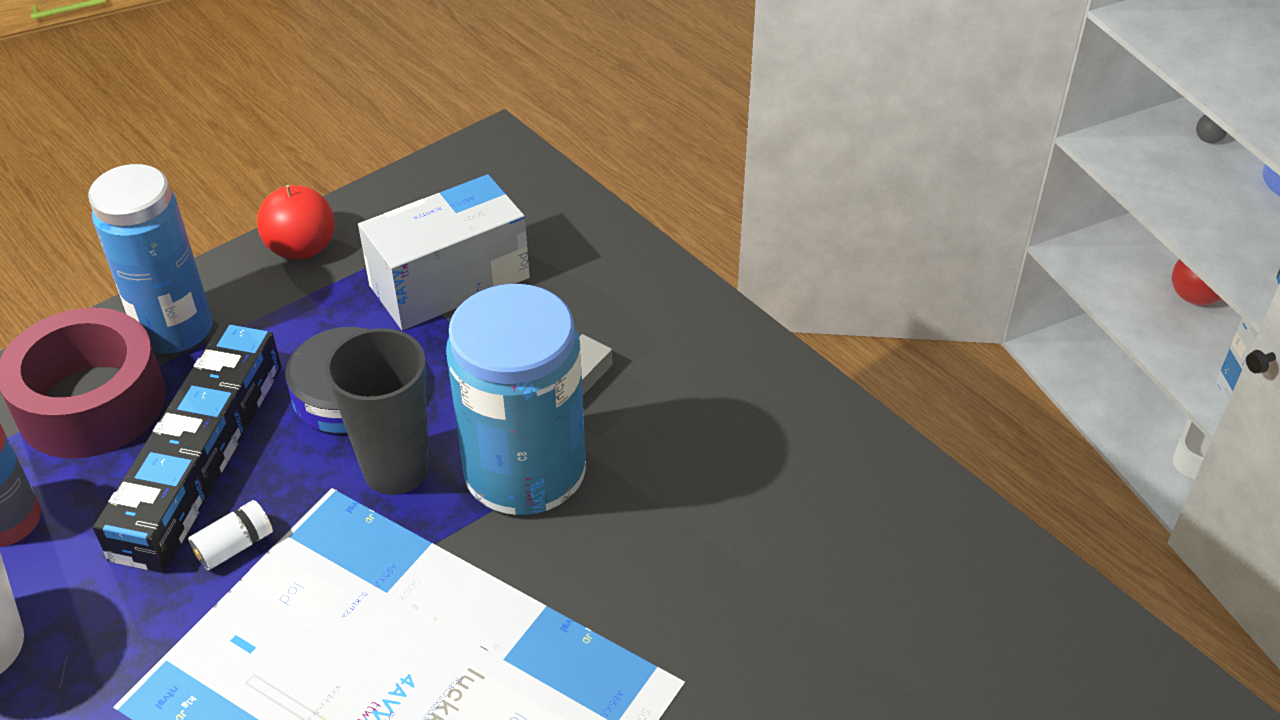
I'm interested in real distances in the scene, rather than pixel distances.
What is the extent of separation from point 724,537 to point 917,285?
1189 mm

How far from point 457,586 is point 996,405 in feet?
4.278

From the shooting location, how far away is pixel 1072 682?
93.3cm

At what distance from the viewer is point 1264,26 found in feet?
5.740

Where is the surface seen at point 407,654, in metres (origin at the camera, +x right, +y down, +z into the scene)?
(-0.152, 0.192, 0.948)

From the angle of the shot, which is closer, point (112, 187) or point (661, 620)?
point (661, 620)

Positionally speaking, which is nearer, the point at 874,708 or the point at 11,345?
the point at 874,708

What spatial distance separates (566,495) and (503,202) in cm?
26.4

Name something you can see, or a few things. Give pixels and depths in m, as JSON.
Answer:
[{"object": "cup", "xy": [387, 418], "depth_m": 0.970}]

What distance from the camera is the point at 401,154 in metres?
2.525

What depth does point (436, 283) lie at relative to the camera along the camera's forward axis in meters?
1.141

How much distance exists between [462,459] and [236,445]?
0.590 feet

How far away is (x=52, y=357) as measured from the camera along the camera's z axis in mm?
1101

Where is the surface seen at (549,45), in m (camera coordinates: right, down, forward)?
(-0.172, -0.597, 2.753)

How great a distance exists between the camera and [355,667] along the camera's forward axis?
94.1 cm

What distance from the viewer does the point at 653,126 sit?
2578 millimetres

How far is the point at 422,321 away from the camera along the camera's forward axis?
1160 mm
